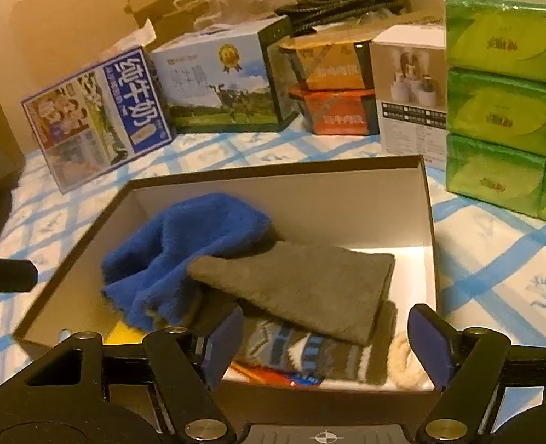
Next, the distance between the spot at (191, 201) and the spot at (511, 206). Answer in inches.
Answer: Best guess: 14.8 inches.
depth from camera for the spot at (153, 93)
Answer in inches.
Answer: About 32.0 inches from the camera.
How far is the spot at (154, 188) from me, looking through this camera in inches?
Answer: I'd say 18.7 inches.
